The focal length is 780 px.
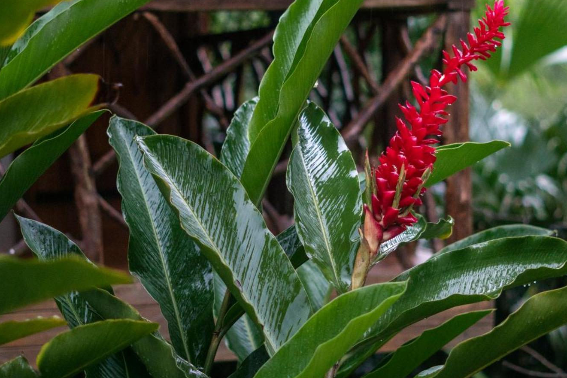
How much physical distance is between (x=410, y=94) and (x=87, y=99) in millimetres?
1917

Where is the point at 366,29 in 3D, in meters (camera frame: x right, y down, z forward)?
(0.31, -0.60, 2.93)

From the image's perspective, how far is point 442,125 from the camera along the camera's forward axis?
233 centimetres

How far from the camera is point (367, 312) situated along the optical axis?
78 centimetres

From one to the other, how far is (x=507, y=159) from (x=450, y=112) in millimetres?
2193

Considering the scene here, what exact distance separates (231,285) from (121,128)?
0.97 ft

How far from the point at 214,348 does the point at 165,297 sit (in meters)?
0.10

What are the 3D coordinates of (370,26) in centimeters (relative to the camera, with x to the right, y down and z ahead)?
(31, -58, 277)

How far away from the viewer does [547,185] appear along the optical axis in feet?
13.5

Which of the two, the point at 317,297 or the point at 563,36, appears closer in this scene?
the point at 317,297

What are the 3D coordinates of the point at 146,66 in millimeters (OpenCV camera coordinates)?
(-613, -549, 3531)

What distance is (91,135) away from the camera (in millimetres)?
3631

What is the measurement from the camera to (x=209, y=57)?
4.17 meters

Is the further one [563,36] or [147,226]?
[563,36]

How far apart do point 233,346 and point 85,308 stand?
30 cm

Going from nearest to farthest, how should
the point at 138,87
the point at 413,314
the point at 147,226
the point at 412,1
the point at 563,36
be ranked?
the point at 413,314
the point at 147,226
the point at 412,1
the point at 138,87
the point at 563,36

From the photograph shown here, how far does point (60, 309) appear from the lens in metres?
1.07

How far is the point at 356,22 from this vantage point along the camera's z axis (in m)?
2.70

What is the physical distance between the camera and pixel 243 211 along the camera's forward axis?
3.15ft

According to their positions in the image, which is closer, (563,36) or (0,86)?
(0,86)

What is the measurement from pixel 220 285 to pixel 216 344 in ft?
0.34

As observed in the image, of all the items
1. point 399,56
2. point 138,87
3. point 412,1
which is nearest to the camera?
point 412,1

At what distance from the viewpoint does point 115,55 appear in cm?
333
